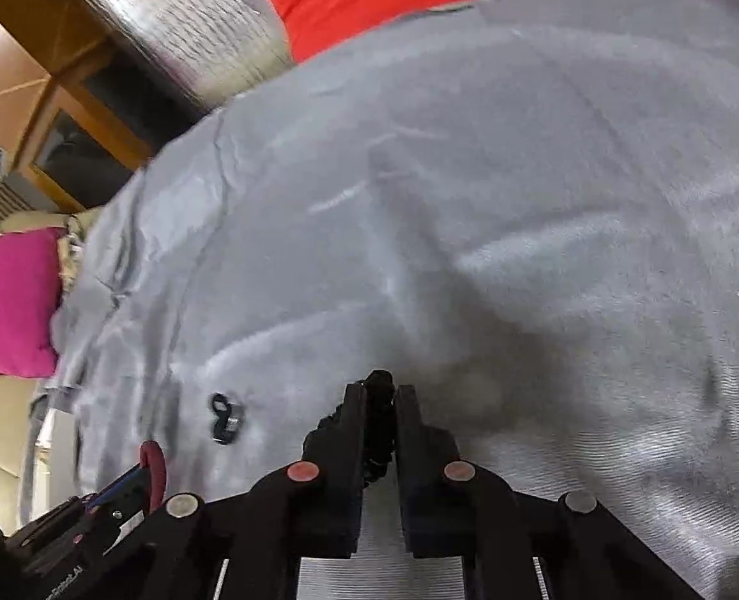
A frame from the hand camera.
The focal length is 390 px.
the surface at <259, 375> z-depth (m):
0.26
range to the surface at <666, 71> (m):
0.18
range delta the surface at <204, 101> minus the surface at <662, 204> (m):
0.77
